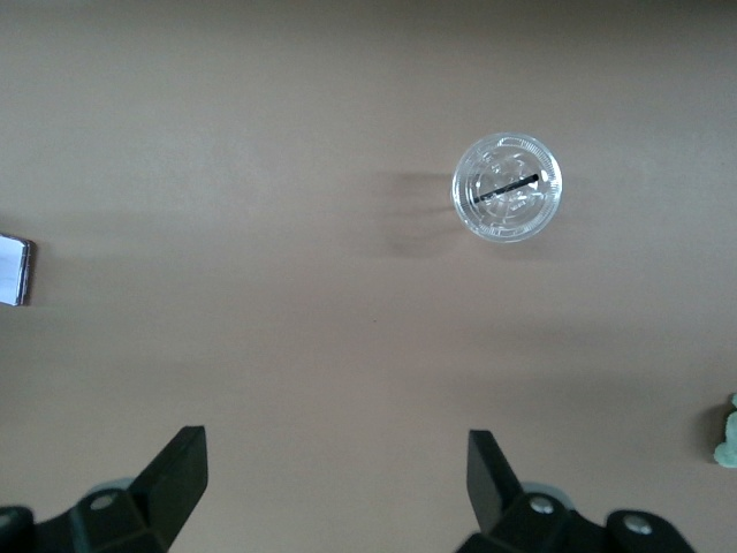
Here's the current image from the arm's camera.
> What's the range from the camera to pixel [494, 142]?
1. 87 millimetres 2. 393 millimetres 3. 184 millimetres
2
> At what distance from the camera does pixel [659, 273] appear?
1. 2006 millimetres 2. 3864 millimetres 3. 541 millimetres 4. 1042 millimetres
3
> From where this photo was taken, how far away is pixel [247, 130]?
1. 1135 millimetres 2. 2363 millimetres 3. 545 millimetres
3
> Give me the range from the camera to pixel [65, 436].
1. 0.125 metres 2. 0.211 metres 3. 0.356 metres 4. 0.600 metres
4
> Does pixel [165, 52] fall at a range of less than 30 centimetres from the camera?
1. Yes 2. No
2
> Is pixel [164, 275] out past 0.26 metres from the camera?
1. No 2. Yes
2
